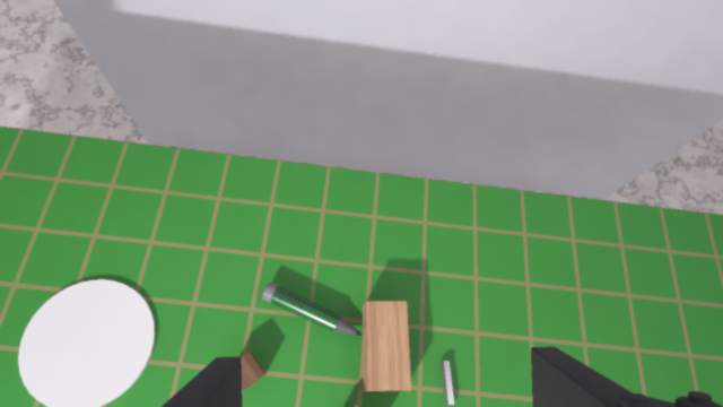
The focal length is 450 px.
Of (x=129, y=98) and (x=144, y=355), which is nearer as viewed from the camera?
(x=144, y=355)

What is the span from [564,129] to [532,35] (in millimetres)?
293

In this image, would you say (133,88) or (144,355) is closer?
(144,355)

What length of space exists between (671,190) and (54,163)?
1.421m

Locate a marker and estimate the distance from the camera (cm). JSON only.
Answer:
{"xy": [307, 310], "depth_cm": 37.4}

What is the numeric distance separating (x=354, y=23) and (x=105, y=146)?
0.440 metres

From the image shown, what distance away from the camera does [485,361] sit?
1.269 feet

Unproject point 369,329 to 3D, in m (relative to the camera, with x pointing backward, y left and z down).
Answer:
(-0.358, -0.007, 0.101)

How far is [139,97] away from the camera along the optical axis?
3.165 feet

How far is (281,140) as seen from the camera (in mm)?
1078

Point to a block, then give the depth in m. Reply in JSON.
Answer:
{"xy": [385, 347], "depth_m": 0.354}

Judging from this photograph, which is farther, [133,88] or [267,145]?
[267,145]

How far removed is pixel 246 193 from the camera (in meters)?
0.426

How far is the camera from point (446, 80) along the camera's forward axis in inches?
32.57

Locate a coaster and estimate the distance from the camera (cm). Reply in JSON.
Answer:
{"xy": [87, 345], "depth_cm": 35.8}

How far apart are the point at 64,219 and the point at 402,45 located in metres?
0.565

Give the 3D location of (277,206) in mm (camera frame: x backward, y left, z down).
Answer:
(-424, 80, 3)

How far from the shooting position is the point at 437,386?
1.231ft

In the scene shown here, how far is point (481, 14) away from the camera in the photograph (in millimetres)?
681

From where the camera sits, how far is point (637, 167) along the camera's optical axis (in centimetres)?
104.9
